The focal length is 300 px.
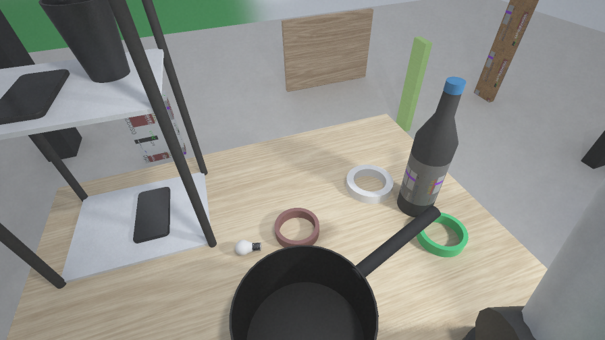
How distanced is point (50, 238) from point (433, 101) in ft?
8.800

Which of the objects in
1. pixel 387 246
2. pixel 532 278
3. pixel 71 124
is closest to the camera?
pixel 71 124

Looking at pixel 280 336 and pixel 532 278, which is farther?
pixel 532 278

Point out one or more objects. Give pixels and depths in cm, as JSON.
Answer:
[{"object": "bulb", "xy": [246, 247], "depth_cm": 59.1}, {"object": "phone", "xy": [152, 215], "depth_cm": 66.7}]

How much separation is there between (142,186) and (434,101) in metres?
2.499

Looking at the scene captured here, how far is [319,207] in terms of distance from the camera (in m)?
0.693

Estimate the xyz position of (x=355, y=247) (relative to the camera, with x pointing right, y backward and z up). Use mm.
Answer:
(106, -613, -157)

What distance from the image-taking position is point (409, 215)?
2.189 feet

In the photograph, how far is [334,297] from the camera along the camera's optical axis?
0.535m

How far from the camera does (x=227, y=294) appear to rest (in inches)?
21.59

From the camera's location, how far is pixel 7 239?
0.462 m

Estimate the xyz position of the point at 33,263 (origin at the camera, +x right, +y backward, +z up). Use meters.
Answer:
(-0.447, -0.507, -0.155)

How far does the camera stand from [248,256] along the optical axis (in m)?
0.605

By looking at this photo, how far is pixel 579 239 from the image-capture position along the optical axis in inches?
10.80

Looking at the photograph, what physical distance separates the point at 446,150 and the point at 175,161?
45.3 centimetres

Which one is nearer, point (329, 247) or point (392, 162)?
point (329, 247)

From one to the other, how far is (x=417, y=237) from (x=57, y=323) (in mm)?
671

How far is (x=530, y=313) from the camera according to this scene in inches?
13.28
